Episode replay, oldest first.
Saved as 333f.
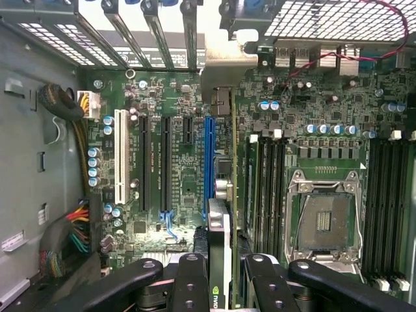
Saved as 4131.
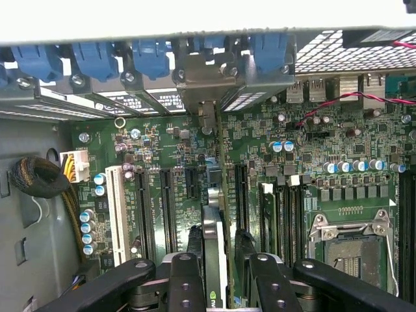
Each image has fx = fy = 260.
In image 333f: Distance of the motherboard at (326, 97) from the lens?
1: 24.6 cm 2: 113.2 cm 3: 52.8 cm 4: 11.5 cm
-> 1: 24.6 cm
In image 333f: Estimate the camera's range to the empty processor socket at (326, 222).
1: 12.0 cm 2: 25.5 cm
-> 2: 25.5 cm
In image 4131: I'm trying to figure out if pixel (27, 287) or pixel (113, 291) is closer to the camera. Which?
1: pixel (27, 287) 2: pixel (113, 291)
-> 2: pixel (113, 291)
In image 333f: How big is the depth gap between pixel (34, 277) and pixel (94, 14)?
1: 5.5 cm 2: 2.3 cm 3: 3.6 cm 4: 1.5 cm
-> 3: 3.6 cm
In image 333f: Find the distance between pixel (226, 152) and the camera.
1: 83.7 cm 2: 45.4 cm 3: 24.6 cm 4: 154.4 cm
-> 3: 24.6 cm
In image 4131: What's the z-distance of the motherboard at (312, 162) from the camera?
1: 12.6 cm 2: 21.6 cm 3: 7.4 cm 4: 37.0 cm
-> 2: 21.6 cm
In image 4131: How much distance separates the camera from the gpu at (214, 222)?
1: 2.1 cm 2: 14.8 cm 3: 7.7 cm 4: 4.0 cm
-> 2: 14.8 cm
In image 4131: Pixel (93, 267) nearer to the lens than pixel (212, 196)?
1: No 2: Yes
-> 1: No
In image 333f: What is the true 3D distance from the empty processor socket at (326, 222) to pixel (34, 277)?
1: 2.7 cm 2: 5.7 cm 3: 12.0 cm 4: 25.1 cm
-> 4: 25.1 cm
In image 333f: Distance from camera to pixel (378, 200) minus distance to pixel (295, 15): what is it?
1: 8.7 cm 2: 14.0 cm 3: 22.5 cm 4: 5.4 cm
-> 1: 8.7 cm
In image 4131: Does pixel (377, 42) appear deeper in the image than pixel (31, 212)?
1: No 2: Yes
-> 1: No
